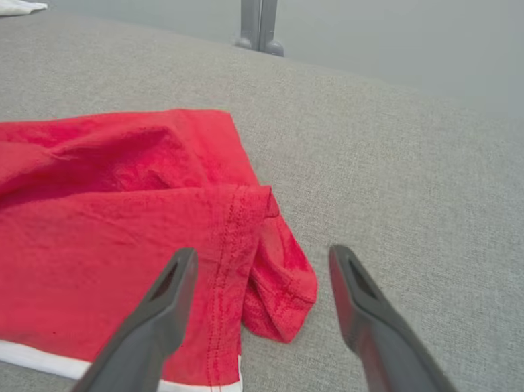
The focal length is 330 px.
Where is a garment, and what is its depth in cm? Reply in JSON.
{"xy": [56, 223], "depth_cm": 19.4}
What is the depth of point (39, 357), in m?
0.189
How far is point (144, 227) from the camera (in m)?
0.183
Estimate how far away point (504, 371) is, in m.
0.198
